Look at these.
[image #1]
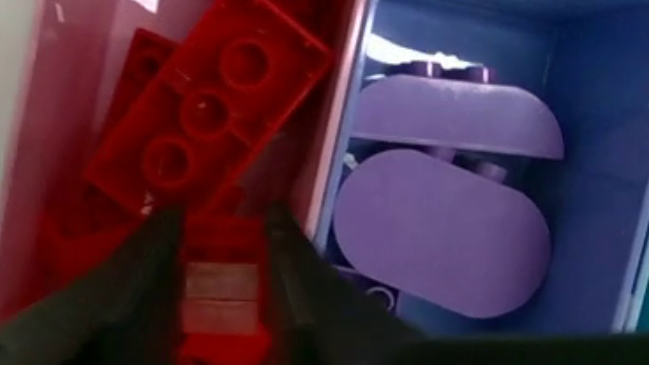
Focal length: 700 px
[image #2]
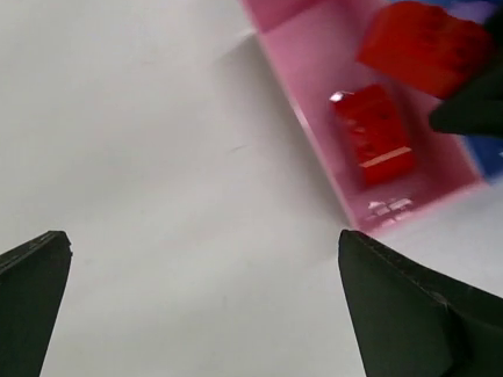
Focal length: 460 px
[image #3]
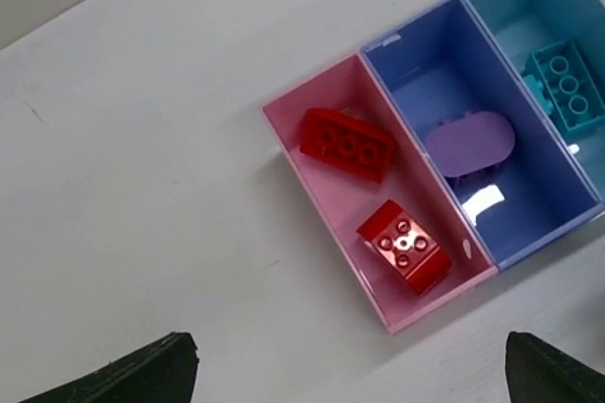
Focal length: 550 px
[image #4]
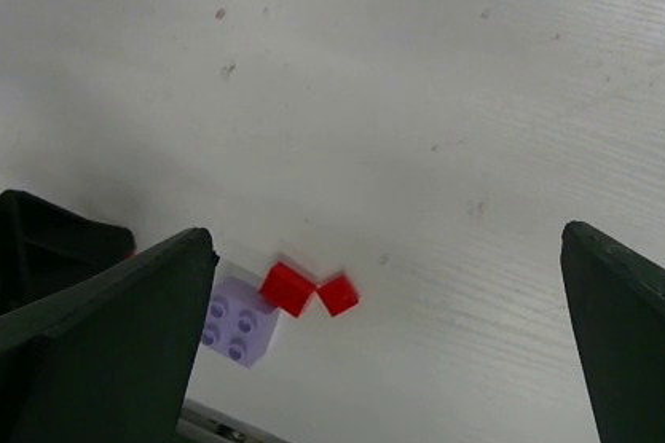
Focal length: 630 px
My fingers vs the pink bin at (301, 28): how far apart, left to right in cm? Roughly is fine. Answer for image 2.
right: 7 centimetres

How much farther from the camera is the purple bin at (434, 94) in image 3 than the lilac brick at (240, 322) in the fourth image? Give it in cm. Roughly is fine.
11 centimetres

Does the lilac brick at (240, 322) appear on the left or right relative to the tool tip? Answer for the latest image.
left

